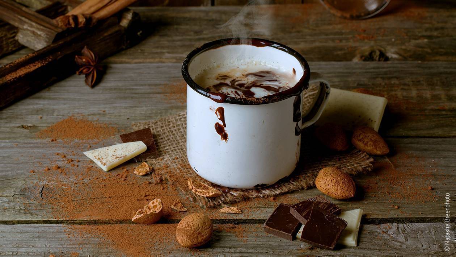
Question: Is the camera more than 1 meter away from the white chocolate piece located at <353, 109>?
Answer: no

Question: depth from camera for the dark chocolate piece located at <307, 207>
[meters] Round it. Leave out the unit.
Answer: 0.42

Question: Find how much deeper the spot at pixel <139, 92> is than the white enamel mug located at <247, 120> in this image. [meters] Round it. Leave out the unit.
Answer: 0.13

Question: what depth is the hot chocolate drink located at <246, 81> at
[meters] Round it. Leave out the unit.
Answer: 0.45

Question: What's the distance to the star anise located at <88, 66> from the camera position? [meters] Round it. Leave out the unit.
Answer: 0.56

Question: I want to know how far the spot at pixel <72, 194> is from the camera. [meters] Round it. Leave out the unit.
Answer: 0.44

